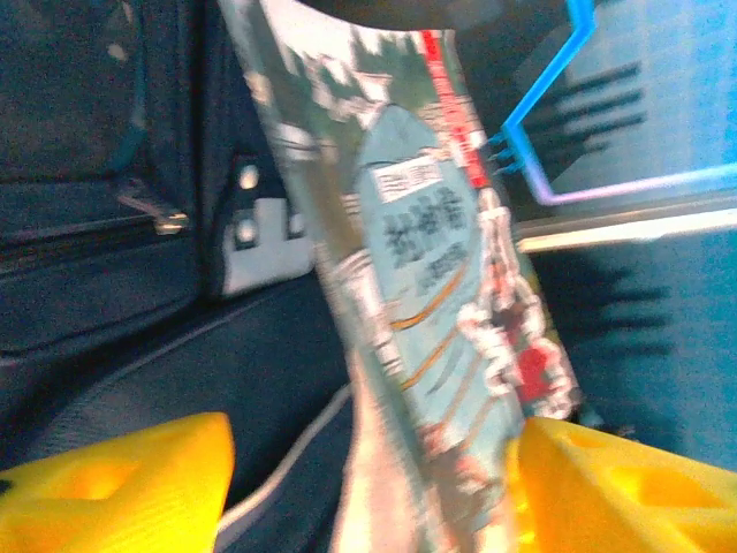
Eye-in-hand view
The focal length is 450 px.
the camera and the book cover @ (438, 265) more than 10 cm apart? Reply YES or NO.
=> YES.
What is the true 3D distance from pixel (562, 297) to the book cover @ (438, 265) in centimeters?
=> About 65.3 cm.
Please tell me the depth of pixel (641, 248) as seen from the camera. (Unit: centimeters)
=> About 72.4 cm.
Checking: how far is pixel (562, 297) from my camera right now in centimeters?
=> About 76.8 cm.
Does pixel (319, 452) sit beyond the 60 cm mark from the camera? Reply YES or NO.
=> NO.
